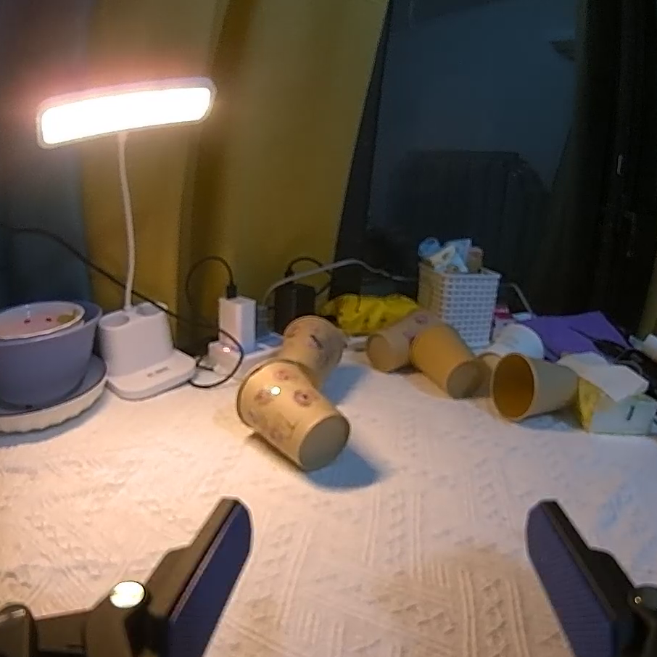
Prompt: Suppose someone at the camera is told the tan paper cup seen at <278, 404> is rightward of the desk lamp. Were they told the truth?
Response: Yes

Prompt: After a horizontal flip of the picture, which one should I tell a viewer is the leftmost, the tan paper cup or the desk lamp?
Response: The tan paper cup

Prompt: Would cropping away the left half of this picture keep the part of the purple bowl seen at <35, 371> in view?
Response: No

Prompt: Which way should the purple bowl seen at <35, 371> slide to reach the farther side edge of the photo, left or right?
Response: Right

